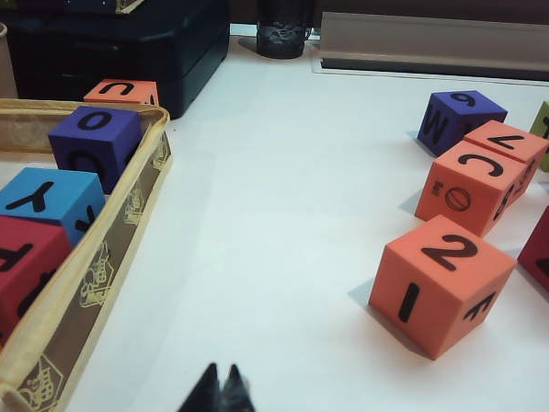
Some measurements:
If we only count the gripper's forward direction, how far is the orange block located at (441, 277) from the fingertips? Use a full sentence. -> The approach depth from the fingertips to the orange block located at (441, 277) is about 10.8 cm.
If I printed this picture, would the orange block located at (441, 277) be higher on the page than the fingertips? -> Yes.
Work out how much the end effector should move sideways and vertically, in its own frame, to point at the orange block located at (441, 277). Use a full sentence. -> In the gripper's frame, pointing the fingers straight at the orange block located at (441, 277) calls for a shift of 10.0 cm right and 5.3 cm down.
